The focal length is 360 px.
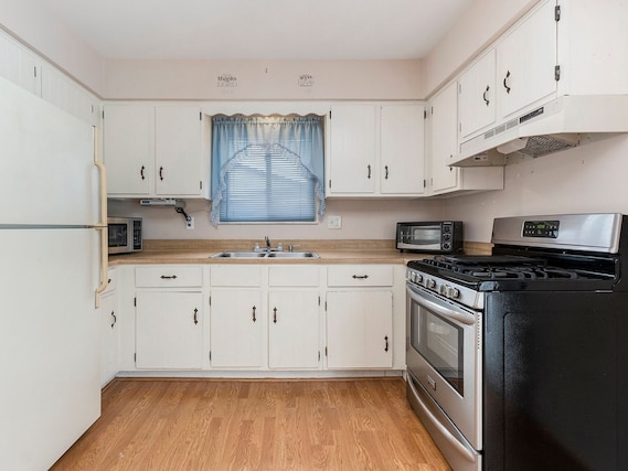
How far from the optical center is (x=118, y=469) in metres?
1.62

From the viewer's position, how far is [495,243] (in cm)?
220

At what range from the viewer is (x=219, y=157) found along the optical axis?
303cm

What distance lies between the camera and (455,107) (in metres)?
2.44

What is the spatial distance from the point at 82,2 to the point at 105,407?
7.96 feet

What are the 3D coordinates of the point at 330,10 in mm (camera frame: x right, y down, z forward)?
(99, -1368, 2190)

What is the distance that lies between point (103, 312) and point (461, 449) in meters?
2.17

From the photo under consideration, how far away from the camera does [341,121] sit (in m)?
2.85

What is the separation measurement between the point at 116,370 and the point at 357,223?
217cm

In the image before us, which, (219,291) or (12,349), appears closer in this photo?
(12,349)

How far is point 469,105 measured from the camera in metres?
2.26

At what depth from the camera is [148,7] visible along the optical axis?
6.93ft

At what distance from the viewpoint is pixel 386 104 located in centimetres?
286

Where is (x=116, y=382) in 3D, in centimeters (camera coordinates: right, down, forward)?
(-141, 104, 251)

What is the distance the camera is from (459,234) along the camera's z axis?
2.69 m

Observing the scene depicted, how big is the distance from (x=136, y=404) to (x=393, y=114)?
2738mm

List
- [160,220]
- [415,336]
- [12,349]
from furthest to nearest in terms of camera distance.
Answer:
[160,220] > [415,336] > [12,349]

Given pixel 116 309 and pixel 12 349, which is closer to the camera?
pixel 12 349

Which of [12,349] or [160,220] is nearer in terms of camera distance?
[12,349]

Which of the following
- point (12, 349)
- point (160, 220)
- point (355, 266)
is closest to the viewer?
point (12, 349)

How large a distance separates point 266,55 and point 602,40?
2.06 meters

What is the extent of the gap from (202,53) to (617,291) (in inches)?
113

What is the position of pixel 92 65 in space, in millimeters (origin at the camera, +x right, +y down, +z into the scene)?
(-1623, -1243, 2574)
